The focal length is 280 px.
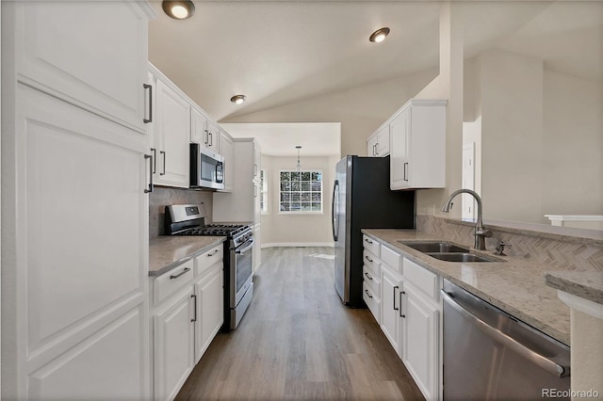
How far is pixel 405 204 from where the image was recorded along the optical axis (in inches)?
125

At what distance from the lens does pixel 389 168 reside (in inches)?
123

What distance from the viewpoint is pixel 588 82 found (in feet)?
14.2

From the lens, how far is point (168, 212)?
2598mm

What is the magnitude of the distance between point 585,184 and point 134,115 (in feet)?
19.6

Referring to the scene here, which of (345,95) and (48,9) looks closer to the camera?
(48,9)

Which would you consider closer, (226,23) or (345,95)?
(226,23)

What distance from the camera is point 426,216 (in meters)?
2.91

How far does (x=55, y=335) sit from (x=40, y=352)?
0.17 ft

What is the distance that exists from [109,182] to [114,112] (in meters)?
0.26

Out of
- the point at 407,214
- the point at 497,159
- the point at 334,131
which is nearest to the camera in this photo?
the point at 407,214

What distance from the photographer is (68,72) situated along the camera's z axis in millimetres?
844

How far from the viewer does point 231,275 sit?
2.49 meters

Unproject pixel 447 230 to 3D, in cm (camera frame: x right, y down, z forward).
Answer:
(131, 27, 248)

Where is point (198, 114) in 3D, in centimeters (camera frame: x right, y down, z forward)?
(-98, -82, 263)

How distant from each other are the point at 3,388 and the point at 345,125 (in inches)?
169

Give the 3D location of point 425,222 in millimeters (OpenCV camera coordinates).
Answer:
(1307, 234, 2922)

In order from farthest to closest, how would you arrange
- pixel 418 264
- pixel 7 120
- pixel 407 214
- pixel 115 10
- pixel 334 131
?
1. pixel 334 131
2. pixel 407 214
3. pixel 418 264
4. pixel 115 10
5. pixel 7 120

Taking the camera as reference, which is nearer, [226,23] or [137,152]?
[137,152]

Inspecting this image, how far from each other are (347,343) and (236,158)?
277cm

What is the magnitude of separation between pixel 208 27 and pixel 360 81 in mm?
2552

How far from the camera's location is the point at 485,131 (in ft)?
12.8

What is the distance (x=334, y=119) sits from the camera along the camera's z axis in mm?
4410
